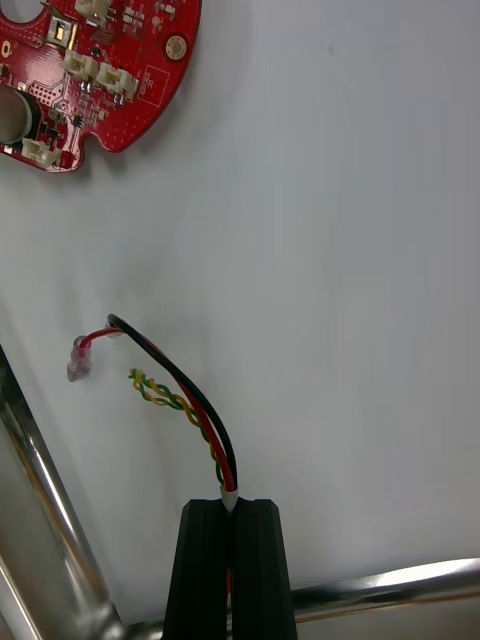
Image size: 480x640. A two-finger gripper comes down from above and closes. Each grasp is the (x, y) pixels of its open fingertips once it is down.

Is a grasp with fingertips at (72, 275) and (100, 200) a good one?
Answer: No

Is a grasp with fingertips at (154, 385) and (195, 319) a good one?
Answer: Yes

